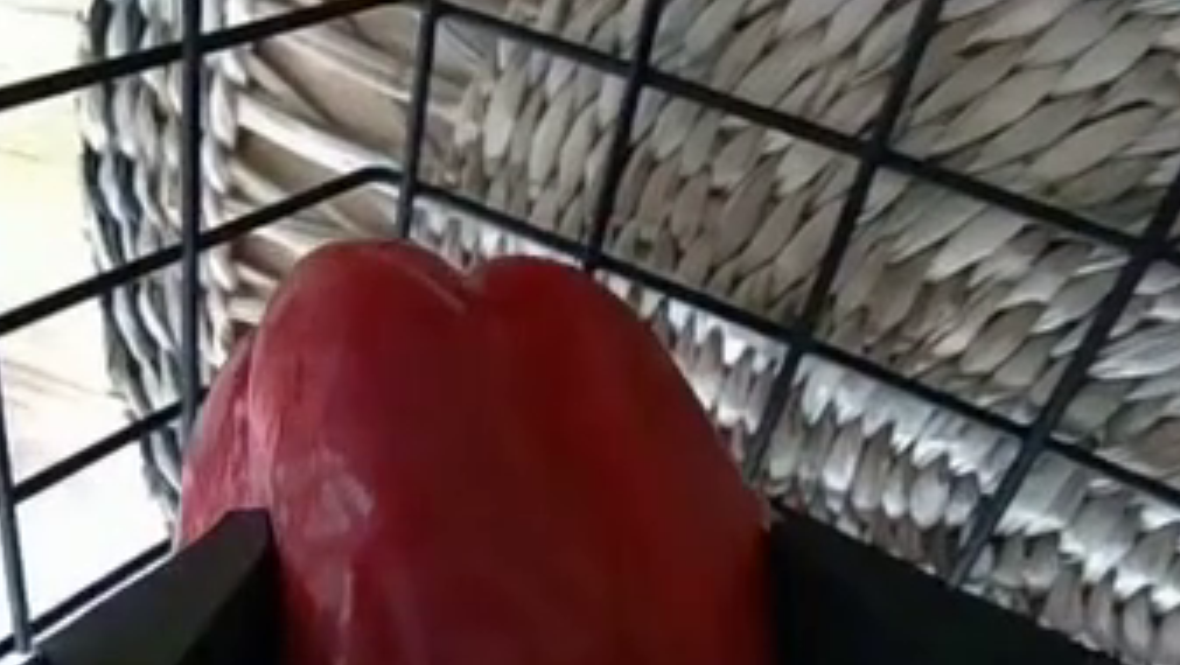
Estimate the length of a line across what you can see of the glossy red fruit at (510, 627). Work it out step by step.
Real size ≈ 3.9 cm
Edges: (284, 662), (768, 589)
Apparent size = sqrt((768 - 284)^2 + (662 - 589)^2) = 489 px
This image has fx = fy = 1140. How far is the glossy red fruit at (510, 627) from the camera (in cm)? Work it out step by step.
Distance = focal length * real size / apparent size = 1140 * 3.9 / 489 = 9.1 cm
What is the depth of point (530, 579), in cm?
8.4
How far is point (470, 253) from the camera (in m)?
0.167
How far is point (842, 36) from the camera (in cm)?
12.6
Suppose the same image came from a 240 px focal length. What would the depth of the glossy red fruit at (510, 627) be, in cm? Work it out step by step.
Distance = focal length * real size / apparent size = 240 * 3.9 / 489 = 1.9 cm
